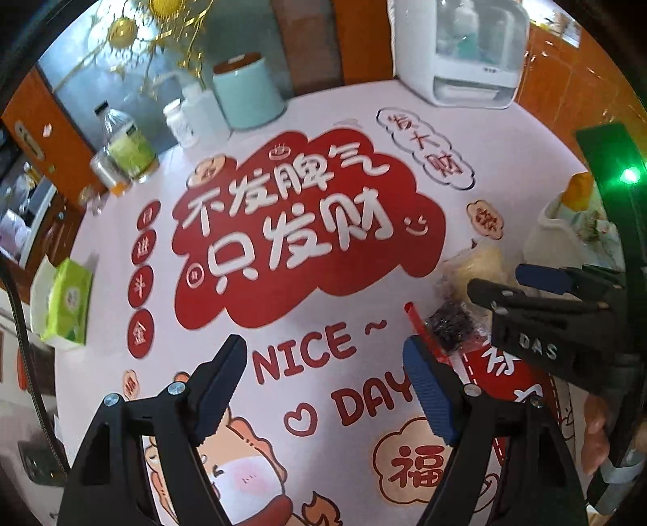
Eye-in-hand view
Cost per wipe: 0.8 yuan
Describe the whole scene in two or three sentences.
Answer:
Black robotic grippers reach over a table with a pale pink cover printed with red Chinese characters, cartoon shapes and the English words "NICE DAY". Bottles, a teal canister, a green tissue-style box and a white appliance stand around the edges, with a small clear bag of dark pieces on the right. Wooden cabinets are visible in the background.
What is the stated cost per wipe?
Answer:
0.8 yuan
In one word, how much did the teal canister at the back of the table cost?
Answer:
Unknown
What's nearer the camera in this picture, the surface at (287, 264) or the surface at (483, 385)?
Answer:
surface at (483, 385)
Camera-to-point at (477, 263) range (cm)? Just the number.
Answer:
19.1
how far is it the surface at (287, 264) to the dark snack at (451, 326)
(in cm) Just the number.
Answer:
16.5
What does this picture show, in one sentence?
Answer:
It shows black robotic grippers over a table with a pink, red-printed cover and household items around its edges.
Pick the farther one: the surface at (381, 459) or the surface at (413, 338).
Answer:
surface at (381, 459)
